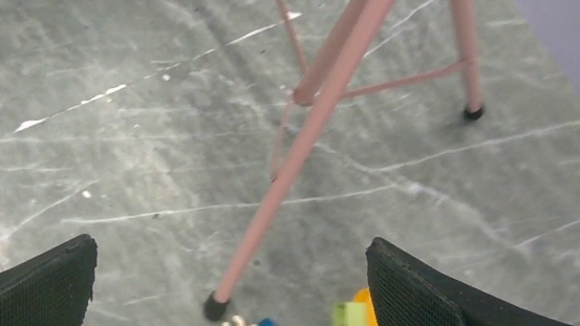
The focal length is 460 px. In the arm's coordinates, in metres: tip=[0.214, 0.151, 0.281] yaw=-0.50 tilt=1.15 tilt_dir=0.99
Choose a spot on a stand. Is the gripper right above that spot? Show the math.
Stand: pixel (360, 28)
Spot straight below the gripper: (186, 290)
Offset right in the picture ≈ 0.083 m
Offset up in the picture ≈ 0.136 m
Picture right, in the arm's axes = (cos(yaw), sin(yaw)) = (cos(-0.50), sin(-0.50)) = (0.878, -0.479)
Picture up, in the arm's axes = (-sin(yaw), cos(yaw)) = (0.479, 0.878)
Move = offset right * picture right + offset up * picture up = 0.083 * (0.878, -0.479) + 0.136 * (0.479, 0.878) = (0.138, 0.080) m
Target = tip + move = (0.214, 0.151) + (0.138, 0.080) = (0.352, 0.231) m
Length of the move = sqrt(0.138^2 + 0.080^2) = 0.160 m
Lined up (within 0.02 m)? 0.160 >= 0.02, so no
